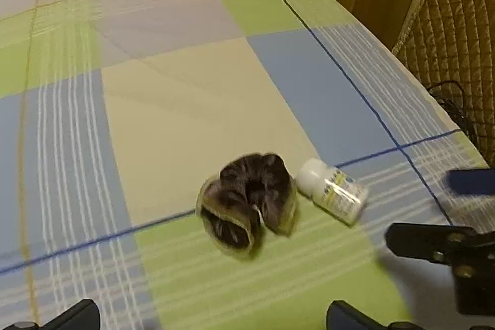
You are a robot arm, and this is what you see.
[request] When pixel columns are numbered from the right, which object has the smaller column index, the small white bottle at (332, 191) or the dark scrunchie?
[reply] The small white bottle
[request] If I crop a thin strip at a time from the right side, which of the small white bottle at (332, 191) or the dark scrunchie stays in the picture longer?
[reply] The dark scrunchie
